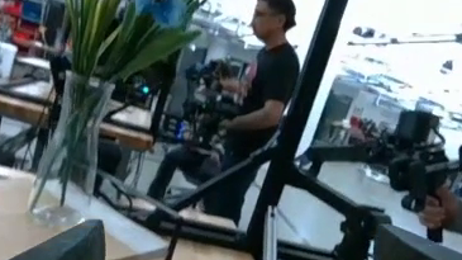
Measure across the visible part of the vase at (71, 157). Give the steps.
Real size: about 14.7 cm
Edge pixels: (53, 225), (92, 78)
Size in pixels = sqrt((92 - 53)^2 + (225 - 78)^2) = 152 px
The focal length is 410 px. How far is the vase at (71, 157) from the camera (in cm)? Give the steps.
Depth = focal length * real size / size in pixels = 410 * 14.7 / 152 = 39.7 cm
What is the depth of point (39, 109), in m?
1.71
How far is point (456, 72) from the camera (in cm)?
396.6
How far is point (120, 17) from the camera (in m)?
0.34
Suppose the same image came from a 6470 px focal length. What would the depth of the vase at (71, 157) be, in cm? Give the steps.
Depth = focal length * real size / size in pixels = 6470 * 14.7 / 152 = 625.7 cm
